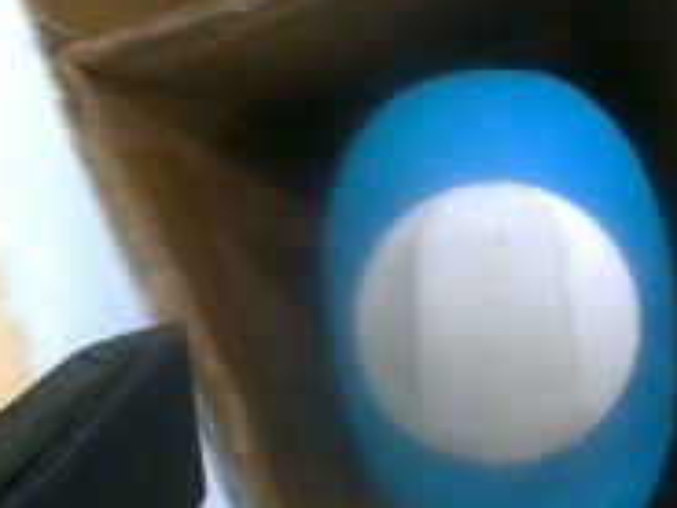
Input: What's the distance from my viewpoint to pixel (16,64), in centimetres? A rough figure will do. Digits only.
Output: 32
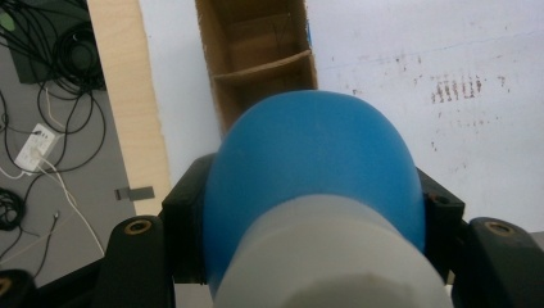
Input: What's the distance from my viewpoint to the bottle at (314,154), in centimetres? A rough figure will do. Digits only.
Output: 7
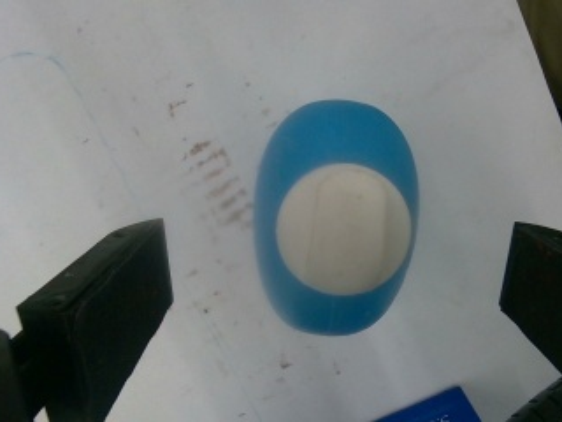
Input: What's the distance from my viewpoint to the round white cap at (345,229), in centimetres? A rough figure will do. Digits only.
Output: 9
